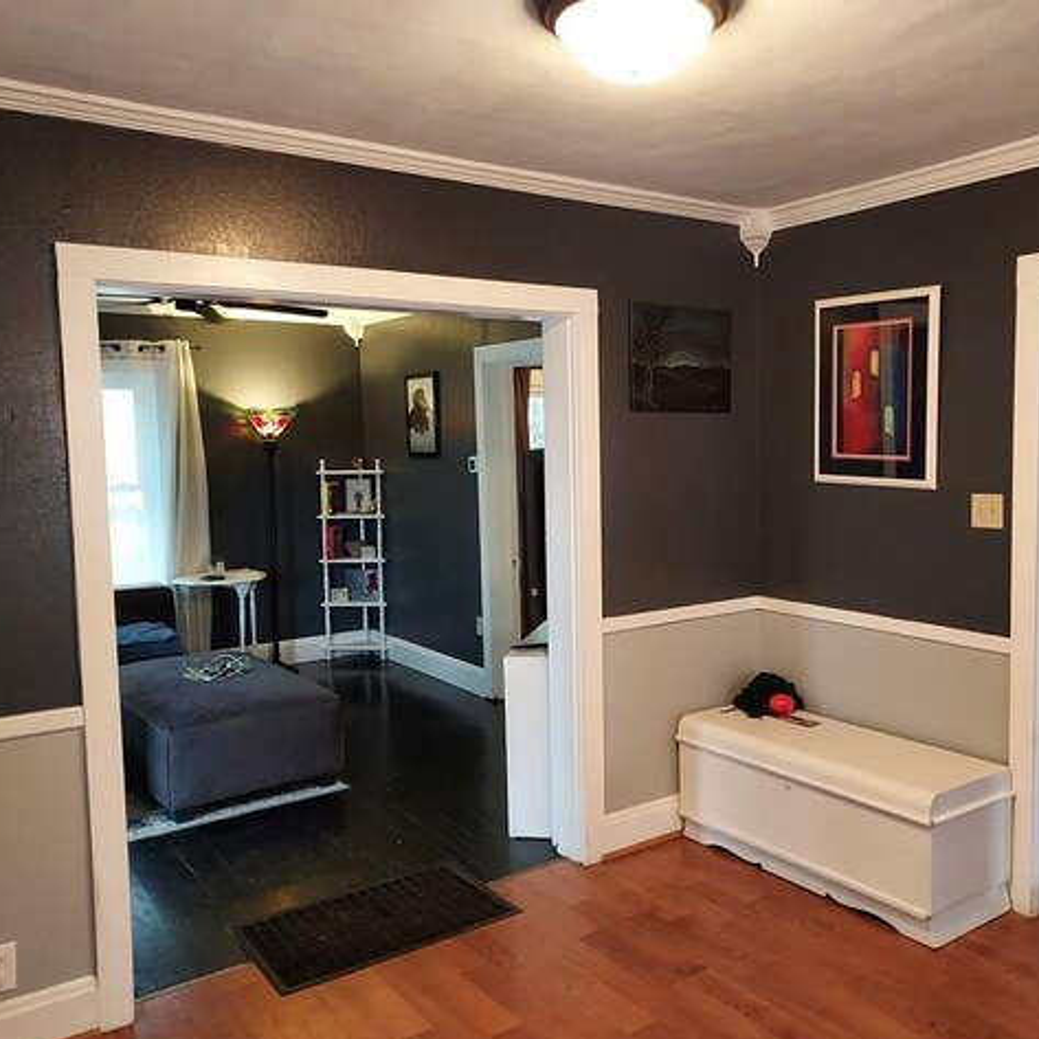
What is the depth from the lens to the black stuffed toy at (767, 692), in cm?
405.9
